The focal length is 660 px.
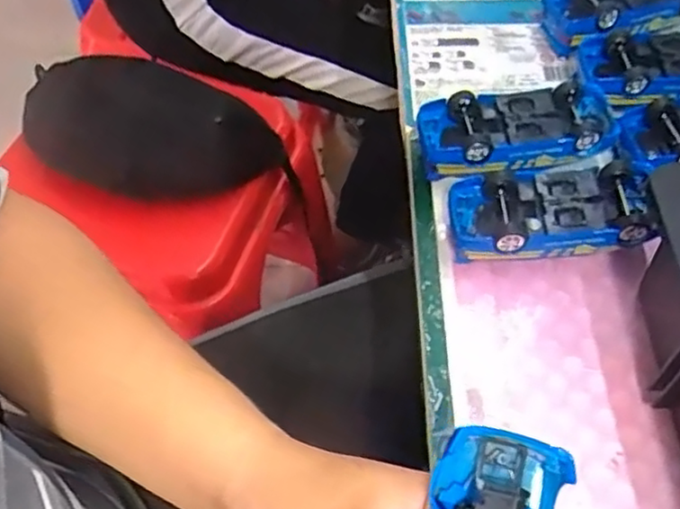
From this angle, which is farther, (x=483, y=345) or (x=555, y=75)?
(x=555, y=75)

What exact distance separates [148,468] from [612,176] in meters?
0.317

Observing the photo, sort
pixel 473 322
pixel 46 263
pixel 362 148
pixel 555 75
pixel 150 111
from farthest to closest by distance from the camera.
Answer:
pixel 362 148, pixel 150 111, pixel 555 75, pixel 473 322, pixel 46 263

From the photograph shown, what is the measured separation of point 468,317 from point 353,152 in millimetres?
919

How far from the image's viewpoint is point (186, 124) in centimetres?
71.8

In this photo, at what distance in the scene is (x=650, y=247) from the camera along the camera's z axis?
15.93 inches

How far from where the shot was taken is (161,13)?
3.014 ft

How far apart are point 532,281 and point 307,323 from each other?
0.203 m

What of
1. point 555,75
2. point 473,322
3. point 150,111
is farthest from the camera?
point 150,111

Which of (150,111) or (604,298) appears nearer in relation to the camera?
(604,298)

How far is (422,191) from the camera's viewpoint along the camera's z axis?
0.463 meters

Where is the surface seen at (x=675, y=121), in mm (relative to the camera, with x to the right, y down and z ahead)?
(234, -93, 449)

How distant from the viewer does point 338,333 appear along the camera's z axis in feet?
1.769

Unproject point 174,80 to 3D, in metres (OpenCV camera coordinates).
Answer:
(-0.171, -0.179, 0.716)

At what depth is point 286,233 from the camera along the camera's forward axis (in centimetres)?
113.0

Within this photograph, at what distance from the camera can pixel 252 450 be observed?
28.4cm

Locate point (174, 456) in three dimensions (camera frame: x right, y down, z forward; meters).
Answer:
(-0.074, 0.090, 0.295)

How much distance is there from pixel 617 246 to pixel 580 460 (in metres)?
0.137

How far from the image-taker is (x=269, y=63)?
0.917 metres

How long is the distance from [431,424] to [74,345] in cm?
19.0

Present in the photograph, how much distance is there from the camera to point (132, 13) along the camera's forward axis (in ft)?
3.155

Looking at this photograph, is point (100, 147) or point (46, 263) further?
point (100, 147)

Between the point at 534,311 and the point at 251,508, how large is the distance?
21.9 centimetres
